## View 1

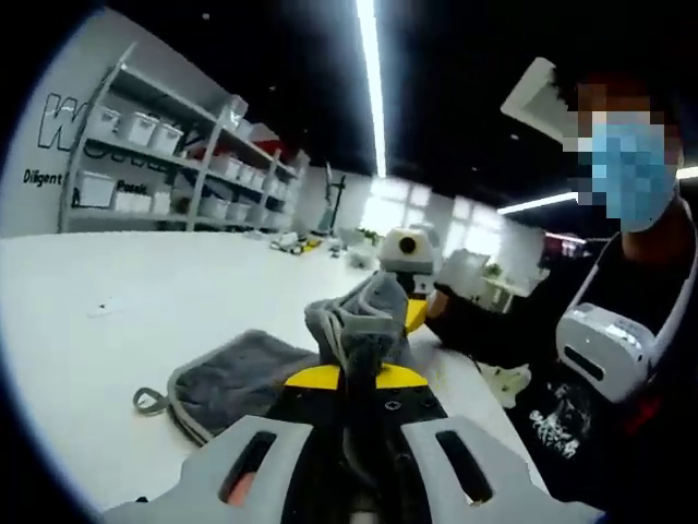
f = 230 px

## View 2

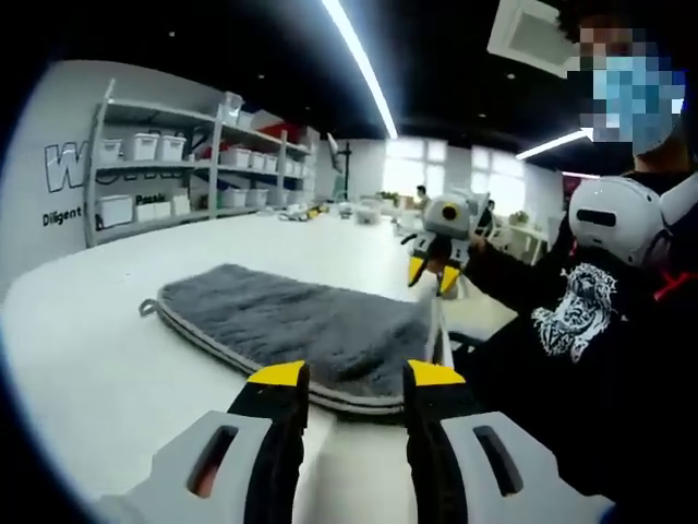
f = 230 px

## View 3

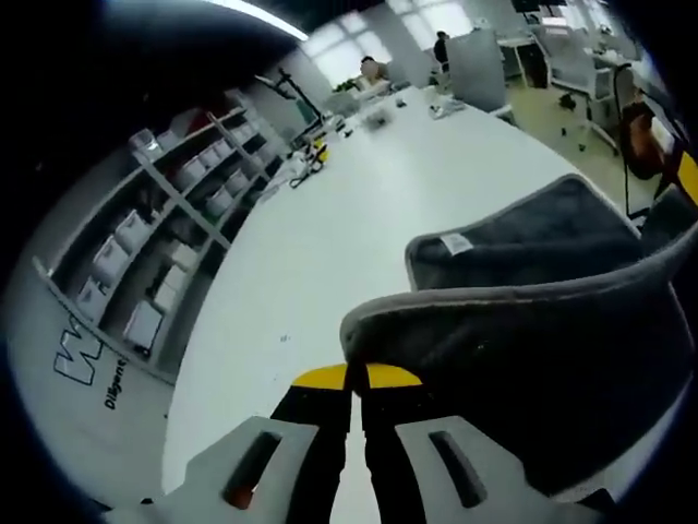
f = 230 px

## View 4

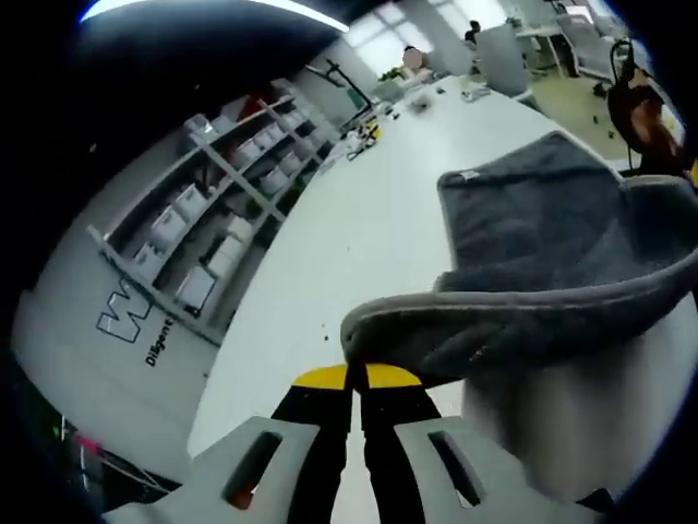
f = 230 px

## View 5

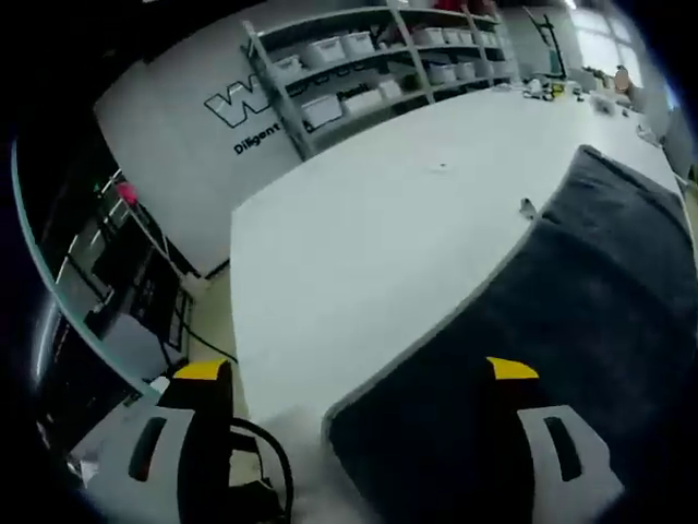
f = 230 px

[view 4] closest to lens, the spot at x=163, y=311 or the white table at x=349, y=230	The white table at x=349, y=230
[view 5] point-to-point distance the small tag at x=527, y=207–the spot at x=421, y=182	20.1 cm
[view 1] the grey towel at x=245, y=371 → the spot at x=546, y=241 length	350.3 cm
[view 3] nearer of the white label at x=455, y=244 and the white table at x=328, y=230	The white label
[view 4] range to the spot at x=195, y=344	187.5 cm
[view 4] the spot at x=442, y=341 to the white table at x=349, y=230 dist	52.6 cm
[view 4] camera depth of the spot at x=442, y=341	10.3 cm
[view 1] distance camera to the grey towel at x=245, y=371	19.3 cm
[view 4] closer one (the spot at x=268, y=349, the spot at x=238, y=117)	The spot at x=268, y=349
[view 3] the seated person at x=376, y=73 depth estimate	304.7 cm
